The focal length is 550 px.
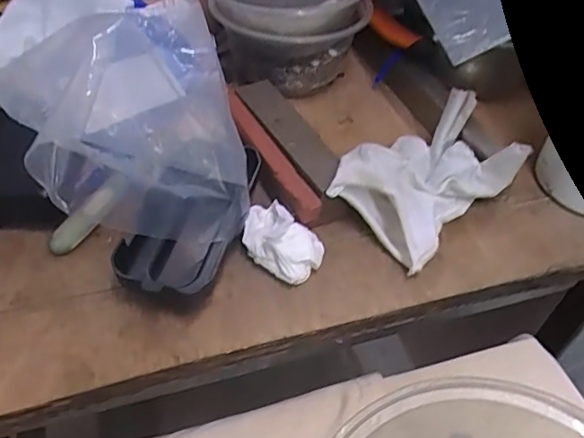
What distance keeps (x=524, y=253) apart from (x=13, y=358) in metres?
0.269

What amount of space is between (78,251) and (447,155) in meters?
0.219

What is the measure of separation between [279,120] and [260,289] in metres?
0.106

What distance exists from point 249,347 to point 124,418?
10.2 centimetres

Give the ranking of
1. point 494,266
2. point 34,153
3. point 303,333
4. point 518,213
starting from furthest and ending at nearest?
1. point 518,213
2. point 494,266
3. point 303,333
4. point 34,153

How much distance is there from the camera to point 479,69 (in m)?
0.393

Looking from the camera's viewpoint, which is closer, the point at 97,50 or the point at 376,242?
the point at 97,50

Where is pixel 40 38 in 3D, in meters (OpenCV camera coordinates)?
(-0.133, -0.096, 0.290)

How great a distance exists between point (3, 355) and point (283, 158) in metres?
0.173

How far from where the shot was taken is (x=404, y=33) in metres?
0.471

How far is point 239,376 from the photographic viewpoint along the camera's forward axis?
32.1cm

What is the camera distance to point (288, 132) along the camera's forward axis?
0.324 metres

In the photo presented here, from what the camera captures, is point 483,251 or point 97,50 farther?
point 483,251

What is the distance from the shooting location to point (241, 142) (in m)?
0.313

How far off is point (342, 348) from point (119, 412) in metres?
0.133

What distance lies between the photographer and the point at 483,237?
0.315 meters

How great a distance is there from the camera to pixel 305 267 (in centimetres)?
28.3

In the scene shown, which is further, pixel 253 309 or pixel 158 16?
pixel 158 16

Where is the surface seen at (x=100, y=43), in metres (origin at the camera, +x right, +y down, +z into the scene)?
(-0.088, -0.081, 0.253)

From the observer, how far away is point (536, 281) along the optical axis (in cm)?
30.4

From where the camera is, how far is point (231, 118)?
313mm

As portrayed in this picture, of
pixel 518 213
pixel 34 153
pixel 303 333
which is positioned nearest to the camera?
pixel 34 153

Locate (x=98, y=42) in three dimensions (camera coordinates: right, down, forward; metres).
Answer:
(-0.088, -0.080, 0.249)
